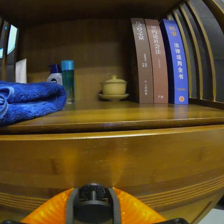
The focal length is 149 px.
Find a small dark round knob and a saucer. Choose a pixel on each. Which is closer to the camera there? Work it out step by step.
Small dark round knob: pixel (92, 192), depth ≈ 12.2 cm
Saucer: pixel (114, 98), depth ≈ 39.0 cm
Comparison: 12.2 < 39.0
Answer: small dark round knob
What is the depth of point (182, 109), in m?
0.213
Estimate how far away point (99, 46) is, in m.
0.428
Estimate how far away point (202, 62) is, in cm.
25.3
